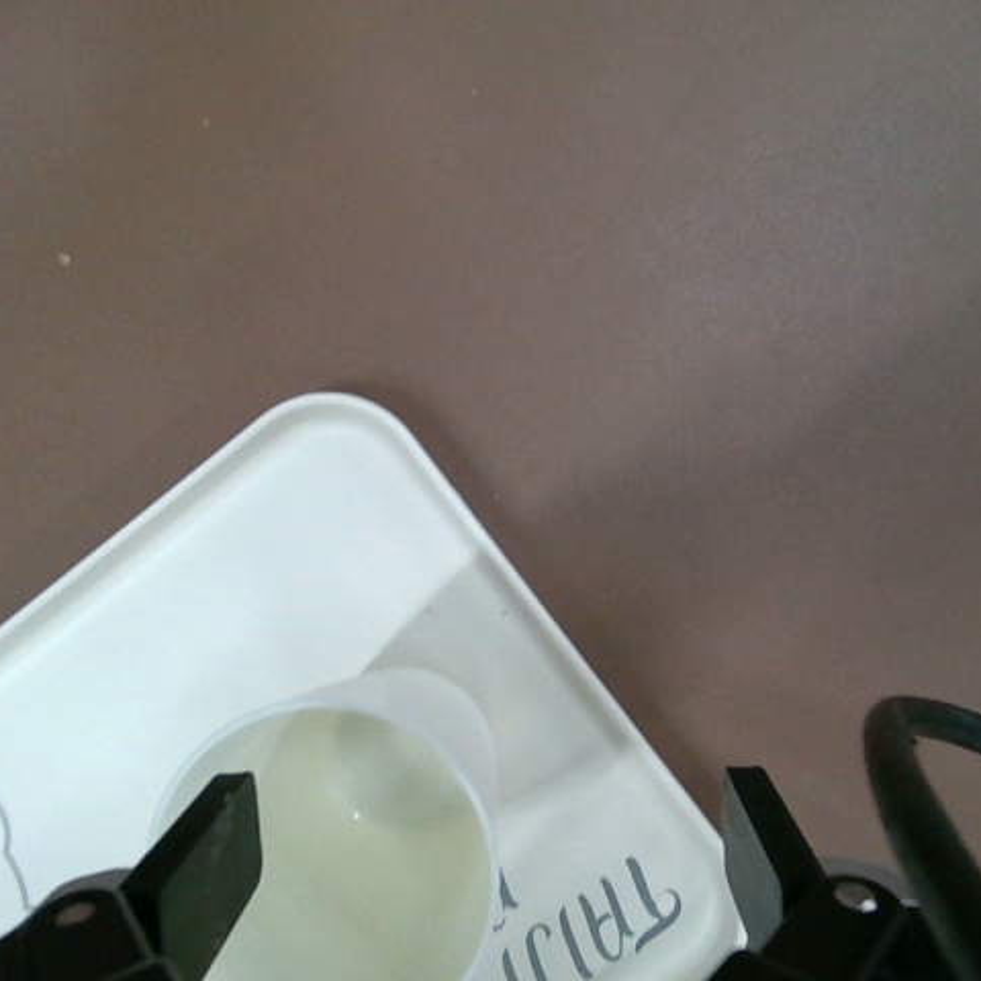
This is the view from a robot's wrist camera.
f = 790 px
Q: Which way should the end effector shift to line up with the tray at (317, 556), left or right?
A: Left.
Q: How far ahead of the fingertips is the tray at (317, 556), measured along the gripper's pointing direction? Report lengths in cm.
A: 9.2 centimeters.
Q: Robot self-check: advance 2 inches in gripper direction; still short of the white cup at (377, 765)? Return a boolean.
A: True
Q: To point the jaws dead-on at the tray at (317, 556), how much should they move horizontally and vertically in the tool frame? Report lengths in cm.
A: Left by 6.0 centimeters / up by 2.9 centimeters.
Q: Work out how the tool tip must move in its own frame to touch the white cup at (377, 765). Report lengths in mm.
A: Left by 40 millimeters / down by 34 millimeters / forward by 79 millimeters.
